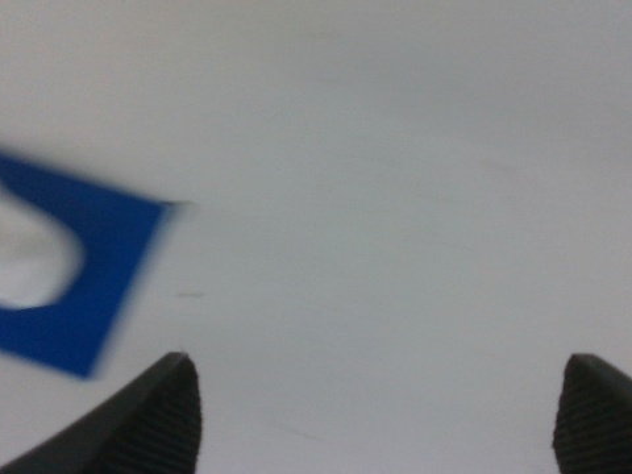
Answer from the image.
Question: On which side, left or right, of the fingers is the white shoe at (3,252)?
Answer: left

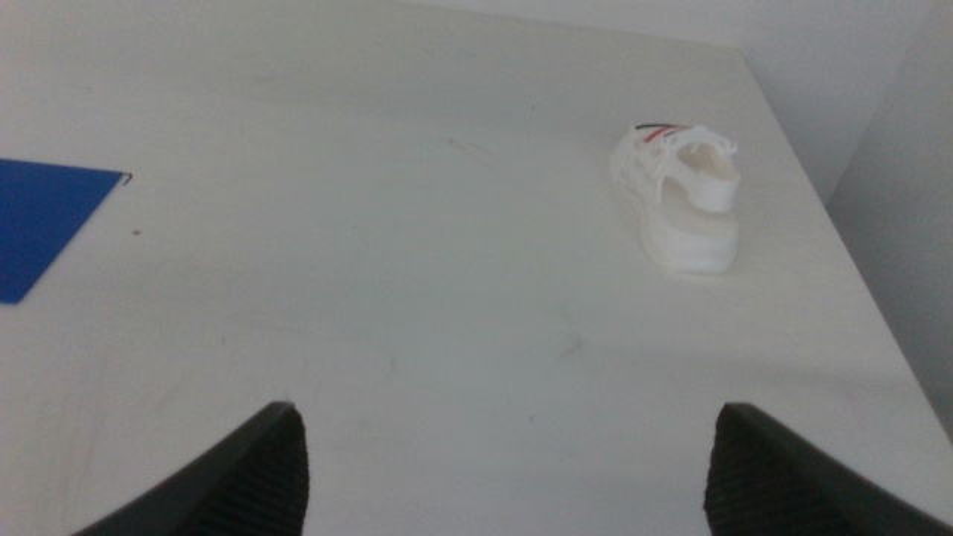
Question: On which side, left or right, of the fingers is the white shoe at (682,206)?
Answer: right

